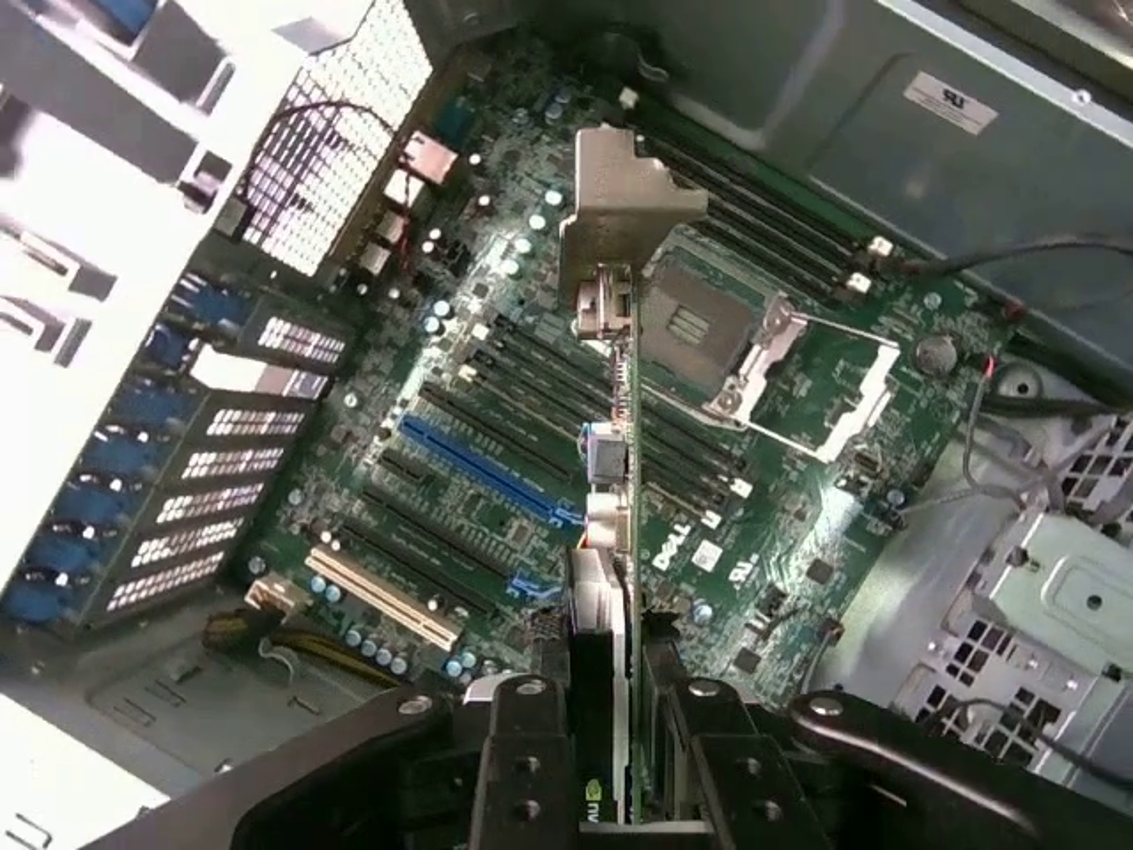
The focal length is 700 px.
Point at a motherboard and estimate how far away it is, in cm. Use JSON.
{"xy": [808, 385], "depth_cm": 35.3}
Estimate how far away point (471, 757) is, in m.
0.096
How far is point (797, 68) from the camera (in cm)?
27.5
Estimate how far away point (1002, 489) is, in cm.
35.0
